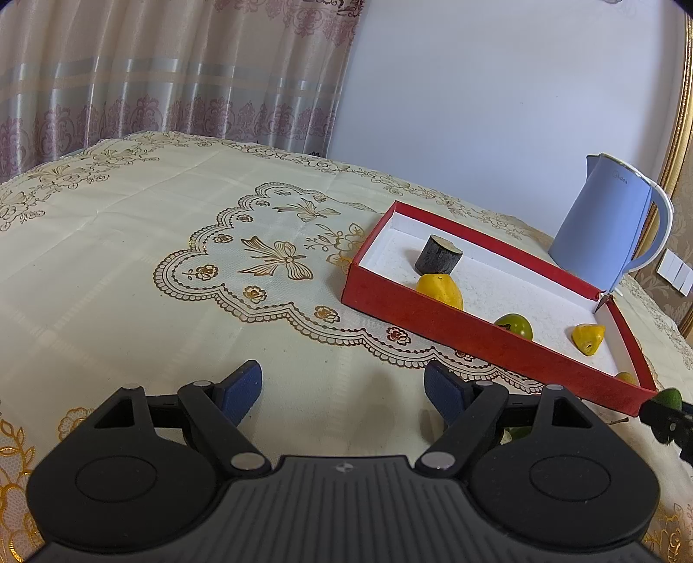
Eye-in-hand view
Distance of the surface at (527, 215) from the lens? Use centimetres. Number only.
103.3
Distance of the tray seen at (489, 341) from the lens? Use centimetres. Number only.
20.9
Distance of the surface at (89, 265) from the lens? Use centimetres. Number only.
19.1
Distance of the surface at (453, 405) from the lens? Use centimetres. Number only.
10.9
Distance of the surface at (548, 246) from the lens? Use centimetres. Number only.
55.1
